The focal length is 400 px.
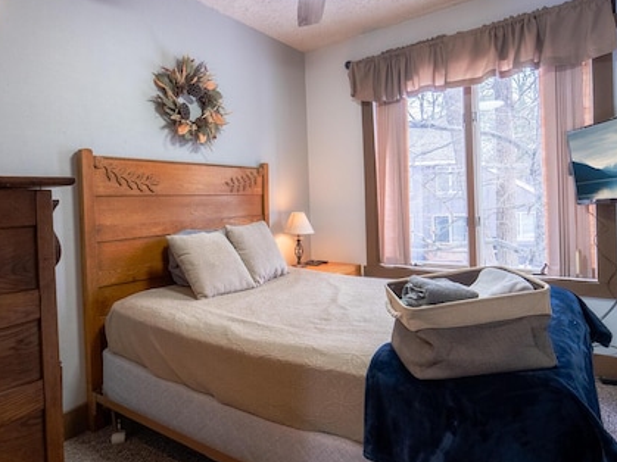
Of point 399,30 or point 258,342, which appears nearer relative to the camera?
point 258,342

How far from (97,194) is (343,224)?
7.56ft

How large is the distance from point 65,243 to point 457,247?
284 cm

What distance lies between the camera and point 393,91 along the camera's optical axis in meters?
3.40

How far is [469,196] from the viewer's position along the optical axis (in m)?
3.28

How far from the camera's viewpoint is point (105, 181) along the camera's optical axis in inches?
86.2

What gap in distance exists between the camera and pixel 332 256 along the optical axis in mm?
3982

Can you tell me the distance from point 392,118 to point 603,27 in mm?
1457

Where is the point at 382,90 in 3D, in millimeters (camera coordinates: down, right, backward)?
(-1221, 619, -3448)

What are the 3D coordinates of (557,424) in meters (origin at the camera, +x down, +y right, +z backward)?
(0.47, 0.60, -1.10)

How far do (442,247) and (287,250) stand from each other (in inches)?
52.0

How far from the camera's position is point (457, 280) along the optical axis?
1.80 m

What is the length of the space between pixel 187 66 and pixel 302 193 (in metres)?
1.71

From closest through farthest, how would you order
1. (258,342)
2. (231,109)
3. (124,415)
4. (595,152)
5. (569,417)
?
(569,417), (258,342), (124,415), (595,152), (231,109)

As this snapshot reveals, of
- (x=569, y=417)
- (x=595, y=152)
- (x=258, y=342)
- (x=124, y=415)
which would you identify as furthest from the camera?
(x=595, y=152)

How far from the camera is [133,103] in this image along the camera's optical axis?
238 cm

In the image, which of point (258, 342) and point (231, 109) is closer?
point (258, 342)

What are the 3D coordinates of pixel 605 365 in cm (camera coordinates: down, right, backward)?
(84, 188, -286)

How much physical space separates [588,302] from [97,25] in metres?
3.58

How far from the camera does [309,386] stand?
1.43 m

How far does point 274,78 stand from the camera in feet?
11.7

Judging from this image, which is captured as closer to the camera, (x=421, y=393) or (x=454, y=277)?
(x=421, y=393)

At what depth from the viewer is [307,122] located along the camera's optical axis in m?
3.97
